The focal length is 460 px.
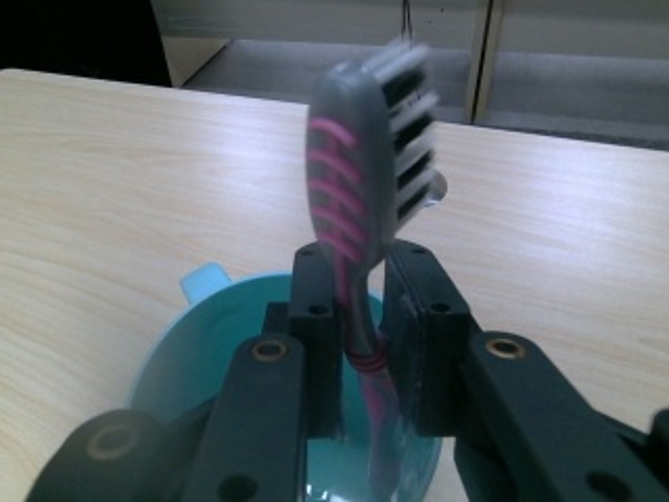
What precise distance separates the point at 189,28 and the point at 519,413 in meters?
1.796

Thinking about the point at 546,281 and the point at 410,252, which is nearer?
the point at 410,252

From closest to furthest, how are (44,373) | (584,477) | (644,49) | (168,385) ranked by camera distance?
(584,477) → (168,385) → (44,373) → (644,49)

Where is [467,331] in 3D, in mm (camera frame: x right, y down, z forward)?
(22, 13, 76)

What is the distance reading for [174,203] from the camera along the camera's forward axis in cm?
34.1

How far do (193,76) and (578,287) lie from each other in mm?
1987

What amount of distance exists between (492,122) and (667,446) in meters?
1.555

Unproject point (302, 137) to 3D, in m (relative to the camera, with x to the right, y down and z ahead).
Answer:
(-0.028, -0.096, 0.383)

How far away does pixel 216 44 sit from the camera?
203.9 centimetres

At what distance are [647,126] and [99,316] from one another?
1.600 meters

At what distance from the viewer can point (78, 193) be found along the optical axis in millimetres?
360

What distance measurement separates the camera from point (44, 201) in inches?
14.08

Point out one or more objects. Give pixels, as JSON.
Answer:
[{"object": "toothbrush", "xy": [368, 189]}]

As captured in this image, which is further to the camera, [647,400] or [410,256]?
[647,400]

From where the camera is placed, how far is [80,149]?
15.95 inches

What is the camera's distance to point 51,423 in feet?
0.751

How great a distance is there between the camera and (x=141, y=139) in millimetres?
408

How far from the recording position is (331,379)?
79 millimetres
